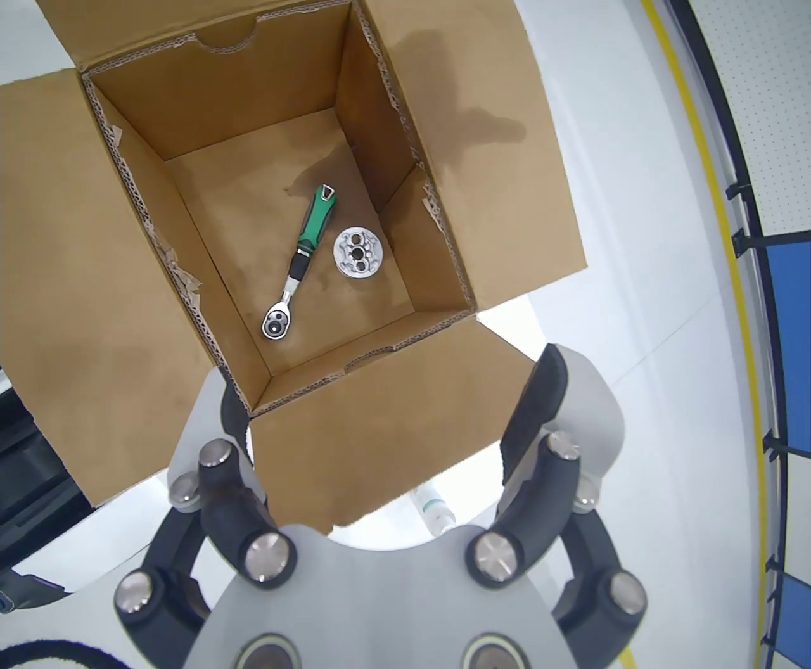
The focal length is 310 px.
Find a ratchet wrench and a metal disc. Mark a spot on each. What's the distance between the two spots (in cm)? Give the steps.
Ratchet wrench: pixel (304, 260), depth ≈ 38.0 cm
Metal disc: pixel (358, 253), depth ≈ 36.8 cm
Difference in the image plane ≈ 6.9 cm
Depth difference = 38.0 - 36.8 = 1.2 cm
Straight-line distance = sqrt(difference in the image plane^2 + depth difference^2) = sqrt(6.9^2 + 1.2^2) = 7.0 cm
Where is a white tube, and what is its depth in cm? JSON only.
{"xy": [434, 507], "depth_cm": 40.8}
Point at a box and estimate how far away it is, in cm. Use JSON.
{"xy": [209, 114], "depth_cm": 30.4}
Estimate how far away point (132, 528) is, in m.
0.56
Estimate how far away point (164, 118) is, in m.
0.28
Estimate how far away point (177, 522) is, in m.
0.08
